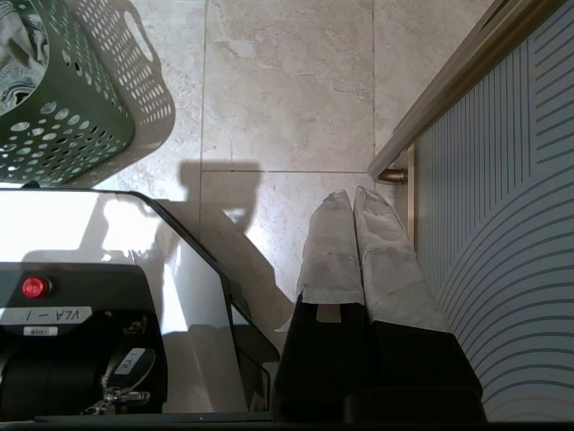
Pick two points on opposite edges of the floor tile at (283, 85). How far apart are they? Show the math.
Physical size: about 32.2 cm
Edges: (205, 85), (372, 85)
Size in pixels = 372 - 205 = 167 px
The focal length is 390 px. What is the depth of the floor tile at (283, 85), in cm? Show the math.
Distance = focal length * physical size / size in pixels = 390 * 32.2 / 167 = 75.2 cm
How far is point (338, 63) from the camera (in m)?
0.75
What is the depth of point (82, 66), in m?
0.52
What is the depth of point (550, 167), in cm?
28.2
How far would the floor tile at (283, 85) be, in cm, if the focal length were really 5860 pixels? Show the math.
Distance = focal length * physical size / size in pixels = 5860 * 32.2 / 167 = 1129.9 cm
